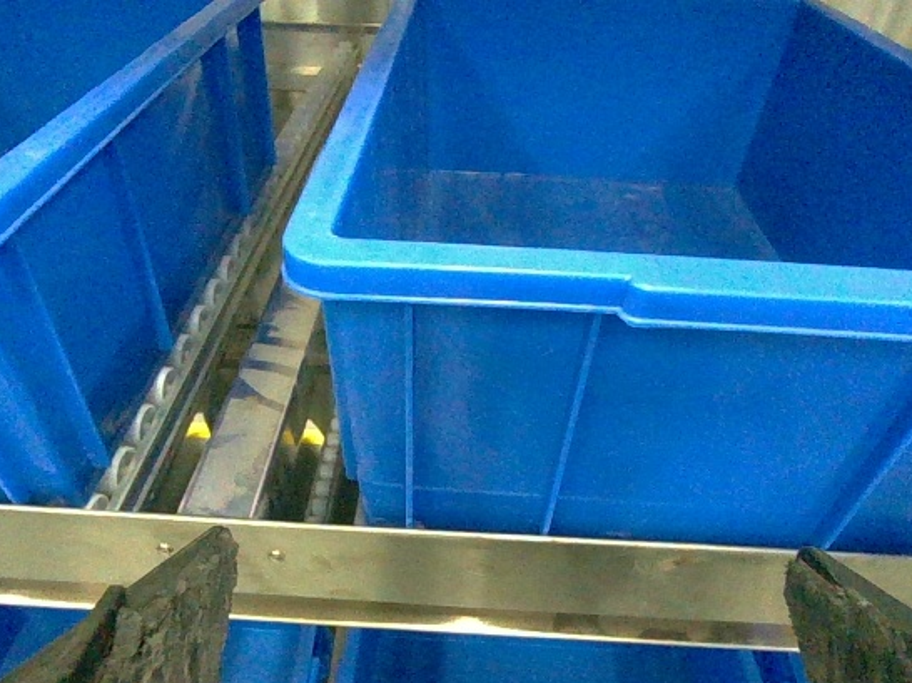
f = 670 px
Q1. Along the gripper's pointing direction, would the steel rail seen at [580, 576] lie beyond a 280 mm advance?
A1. No

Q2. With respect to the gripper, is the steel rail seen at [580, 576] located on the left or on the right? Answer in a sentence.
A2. Aligning the TCP with the steel rail seen at [580, 576] requires a shift to the right.

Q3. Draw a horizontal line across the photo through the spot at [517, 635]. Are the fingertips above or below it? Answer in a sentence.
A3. In the photo, the fingertips are above the spot at [517, 635].

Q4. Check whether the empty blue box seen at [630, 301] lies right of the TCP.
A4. Yes

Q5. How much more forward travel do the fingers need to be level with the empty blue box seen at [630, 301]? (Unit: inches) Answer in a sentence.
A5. Projected onto the approach axis, the distance from the fingertips to the empty blue box seen at [630, 301] comes to 4.8 in.

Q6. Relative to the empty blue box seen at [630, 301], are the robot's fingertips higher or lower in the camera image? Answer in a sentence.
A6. The robot's fingertips are lower in the camera image.

